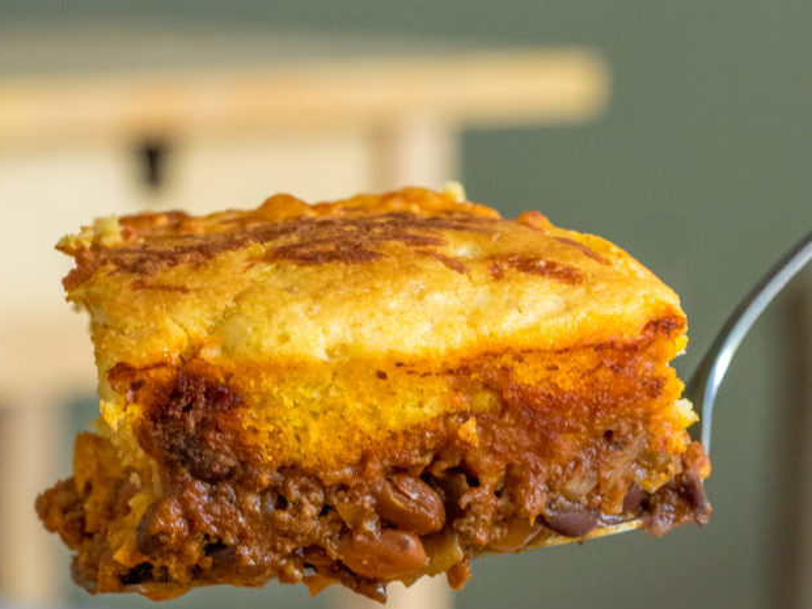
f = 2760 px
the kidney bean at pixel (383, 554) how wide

0.7 centimeters

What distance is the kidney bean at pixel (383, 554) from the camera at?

43.6 centimeters

